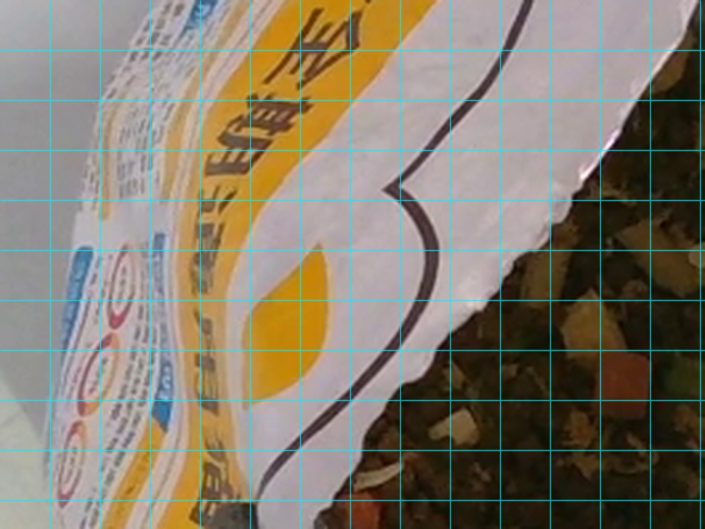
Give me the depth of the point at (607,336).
32.1 cm
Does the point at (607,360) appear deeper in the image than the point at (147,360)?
yes
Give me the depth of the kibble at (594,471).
31.0 cm
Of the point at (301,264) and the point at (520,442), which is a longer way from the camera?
the point at (520,442)
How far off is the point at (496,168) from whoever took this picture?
12.9 cm
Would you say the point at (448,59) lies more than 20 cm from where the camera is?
no
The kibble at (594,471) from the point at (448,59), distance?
19.5 cm
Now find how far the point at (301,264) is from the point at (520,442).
18.7 cm
